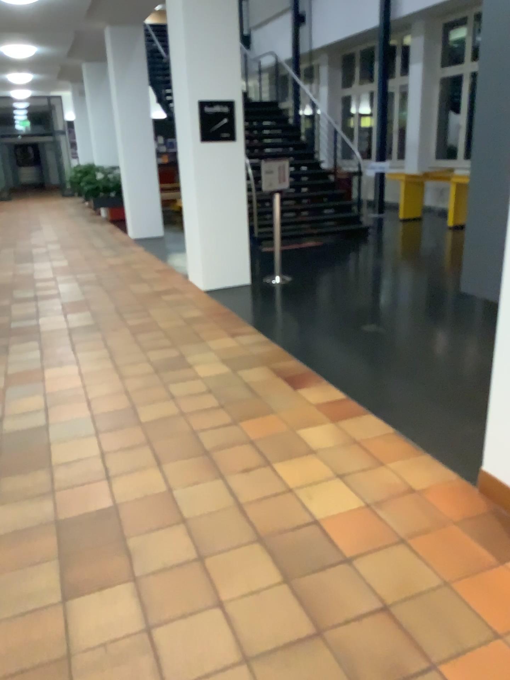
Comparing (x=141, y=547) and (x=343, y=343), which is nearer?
(x=141, y=547)

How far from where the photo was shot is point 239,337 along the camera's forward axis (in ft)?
15.1

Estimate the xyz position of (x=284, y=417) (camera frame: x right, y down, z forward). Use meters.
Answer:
(0.18, 0.49, 3.24)

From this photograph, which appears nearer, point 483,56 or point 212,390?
point 483,56

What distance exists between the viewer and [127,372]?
4.00 meters

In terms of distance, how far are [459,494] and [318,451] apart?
0.71 meters

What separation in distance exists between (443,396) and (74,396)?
7.76 ft

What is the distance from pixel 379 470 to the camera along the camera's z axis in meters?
2.64

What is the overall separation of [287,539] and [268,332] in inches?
105

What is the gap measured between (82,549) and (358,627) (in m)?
1.10

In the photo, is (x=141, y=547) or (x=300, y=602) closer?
(x=300, y=602)

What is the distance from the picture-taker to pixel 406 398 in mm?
3391

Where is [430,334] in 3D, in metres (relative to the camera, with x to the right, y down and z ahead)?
(1.41, 0.02, 4.44)

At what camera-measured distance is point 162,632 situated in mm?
1808

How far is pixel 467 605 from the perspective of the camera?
6.05 ft

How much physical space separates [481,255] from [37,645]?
7.04 ft

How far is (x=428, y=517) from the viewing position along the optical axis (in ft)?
7.50

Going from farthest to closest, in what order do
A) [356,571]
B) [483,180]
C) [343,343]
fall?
1. [343,343]
2. [483,180]
3. [356,571]

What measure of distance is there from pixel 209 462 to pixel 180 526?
0.51 metres

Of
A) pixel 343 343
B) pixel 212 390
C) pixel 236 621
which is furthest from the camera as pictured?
pixel 343 343

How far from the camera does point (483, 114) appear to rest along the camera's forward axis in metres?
2.13

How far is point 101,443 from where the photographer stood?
303 cm

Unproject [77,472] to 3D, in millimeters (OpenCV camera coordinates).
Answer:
(-879, 697, 2754)
